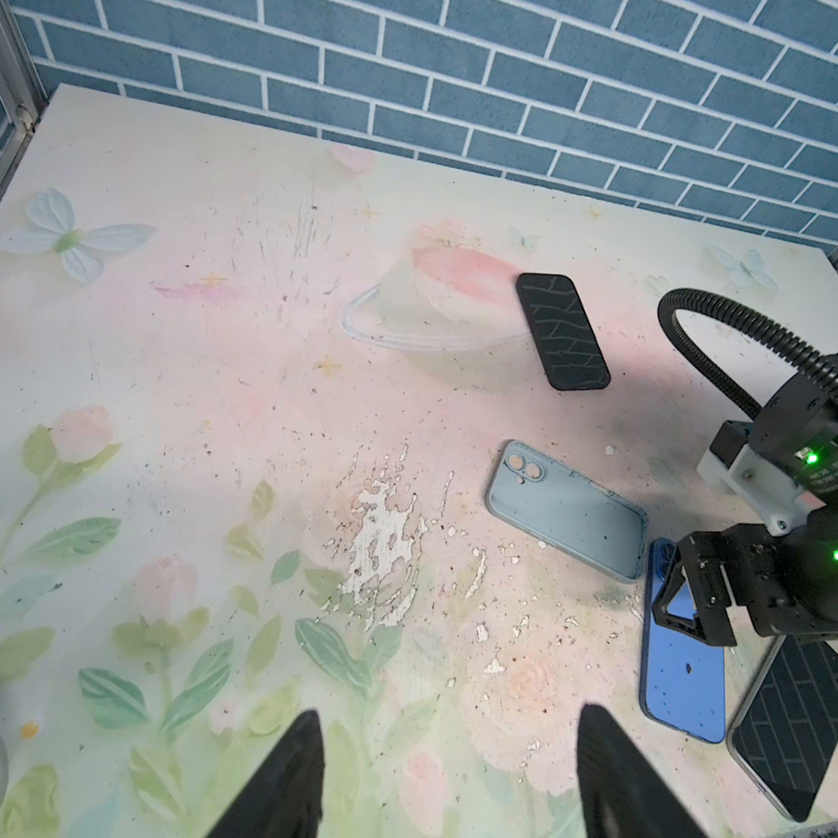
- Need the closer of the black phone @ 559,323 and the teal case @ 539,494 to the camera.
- The teal case is closer to the camera.
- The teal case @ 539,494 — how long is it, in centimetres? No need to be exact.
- Estimated 15 centimetres.
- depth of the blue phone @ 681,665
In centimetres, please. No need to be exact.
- The blue phone @ 681,665 sits about 39 centimetres away.
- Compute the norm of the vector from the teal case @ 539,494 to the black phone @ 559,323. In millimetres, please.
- It comes to 200 millimetres.
